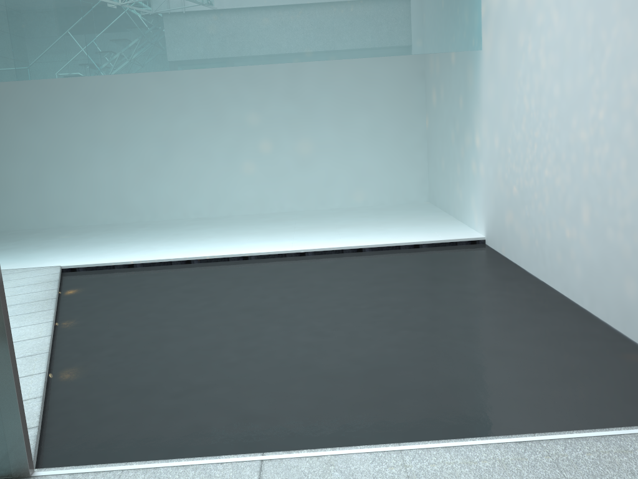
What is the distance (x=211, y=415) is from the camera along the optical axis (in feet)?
7.19

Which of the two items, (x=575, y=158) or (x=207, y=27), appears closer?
(x=575, y=158)

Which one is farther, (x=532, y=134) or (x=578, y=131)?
(x=532, y=134)

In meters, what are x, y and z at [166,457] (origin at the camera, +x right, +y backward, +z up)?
(-0.53, -1.92, -0.82)

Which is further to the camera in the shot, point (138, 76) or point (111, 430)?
point (138, 76)

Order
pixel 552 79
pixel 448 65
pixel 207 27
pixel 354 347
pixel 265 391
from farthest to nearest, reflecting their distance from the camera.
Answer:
1. pixel 448 65
2. pixel 207 27
3. pixel 552 79
4. pixel 354 347
5. pixel 265 391

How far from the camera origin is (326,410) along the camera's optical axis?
216cm

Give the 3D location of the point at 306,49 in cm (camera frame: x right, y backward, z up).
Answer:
(-10, -453, 140)

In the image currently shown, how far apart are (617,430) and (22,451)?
6.26 ft

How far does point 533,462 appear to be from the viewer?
65.5 inches

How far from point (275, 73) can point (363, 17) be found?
2460 millimetres

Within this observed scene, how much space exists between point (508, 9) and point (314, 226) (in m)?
2.88

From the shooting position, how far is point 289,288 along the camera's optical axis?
3.86 meters

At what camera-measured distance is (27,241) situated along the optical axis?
6.13 m

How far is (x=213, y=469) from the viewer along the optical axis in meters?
1.73

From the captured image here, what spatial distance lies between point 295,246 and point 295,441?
3.03m

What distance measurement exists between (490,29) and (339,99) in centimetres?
275

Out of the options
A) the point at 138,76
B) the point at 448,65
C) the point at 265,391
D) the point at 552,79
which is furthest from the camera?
the point at 138,76

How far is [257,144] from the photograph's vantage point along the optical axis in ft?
22.7

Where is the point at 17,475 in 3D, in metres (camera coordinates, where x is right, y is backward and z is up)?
(-0.96, -1.75, -0.81)

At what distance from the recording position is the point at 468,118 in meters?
5.09

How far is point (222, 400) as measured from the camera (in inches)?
90.8

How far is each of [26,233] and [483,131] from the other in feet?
17.8
